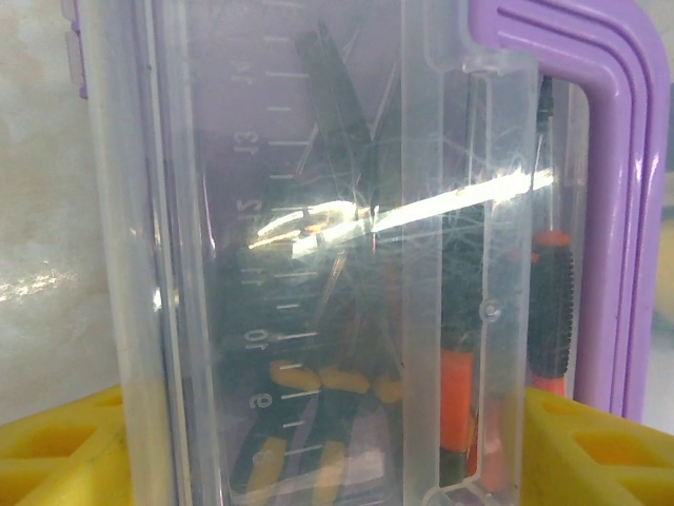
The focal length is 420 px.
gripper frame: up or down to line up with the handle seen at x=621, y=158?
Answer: up
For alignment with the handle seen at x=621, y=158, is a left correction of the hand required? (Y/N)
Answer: N
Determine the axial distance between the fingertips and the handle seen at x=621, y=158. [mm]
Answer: 26 millimetres
